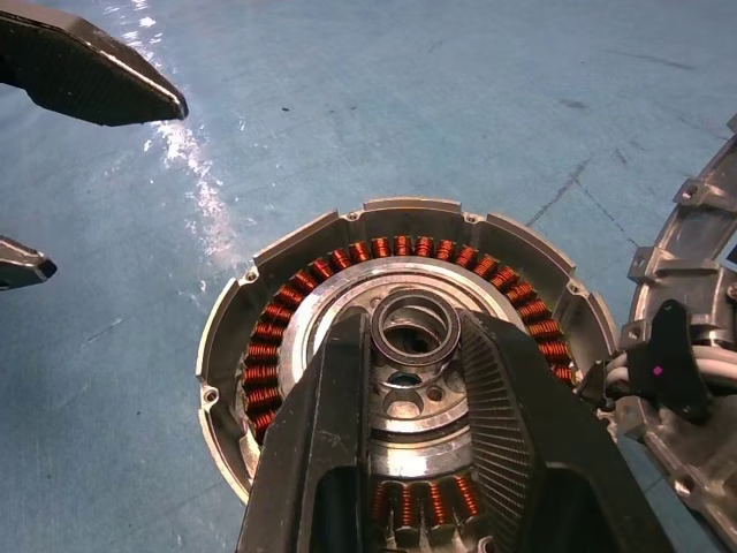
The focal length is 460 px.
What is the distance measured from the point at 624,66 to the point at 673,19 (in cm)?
7.2

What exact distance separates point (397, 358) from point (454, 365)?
14mm

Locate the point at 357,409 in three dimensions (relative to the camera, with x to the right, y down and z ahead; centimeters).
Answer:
(-0.1, 1.9, 6.8)

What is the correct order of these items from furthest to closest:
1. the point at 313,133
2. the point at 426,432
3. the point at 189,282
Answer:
the point at 313,133, the point at 189,282, the point at 426,432

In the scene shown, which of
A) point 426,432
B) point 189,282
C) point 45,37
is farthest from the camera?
point 189,282

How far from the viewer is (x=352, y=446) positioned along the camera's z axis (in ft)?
0.203

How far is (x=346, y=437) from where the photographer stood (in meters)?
0.063

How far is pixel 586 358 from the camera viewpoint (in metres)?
0.108

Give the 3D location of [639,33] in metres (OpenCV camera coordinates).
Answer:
(0.164, -0.145, 0.264)

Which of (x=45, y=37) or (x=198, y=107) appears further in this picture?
(x=198, y=107)

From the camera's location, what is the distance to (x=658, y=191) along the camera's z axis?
179 mm

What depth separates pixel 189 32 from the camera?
323 mm

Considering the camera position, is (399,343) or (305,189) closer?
(399,343)

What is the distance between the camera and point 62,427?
5.42 inches

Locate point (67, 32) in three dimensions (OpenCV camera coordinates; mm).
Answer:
(-74, -62, 112)

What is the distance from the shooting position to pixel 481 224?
130 millimetres

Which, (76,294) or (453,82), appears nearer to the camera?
(76,294)

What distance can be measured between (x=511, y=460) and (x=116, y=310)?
0.489 feet

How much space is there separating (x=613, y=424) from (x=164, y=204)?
7.39 inches

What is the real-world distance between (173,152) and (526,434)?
218mm

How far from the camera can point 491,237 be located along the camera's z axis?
0.426ft

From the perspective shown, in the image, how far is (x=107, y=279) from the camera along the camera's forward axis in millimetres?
175

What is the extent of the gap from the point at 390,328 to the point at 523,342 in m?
0.034
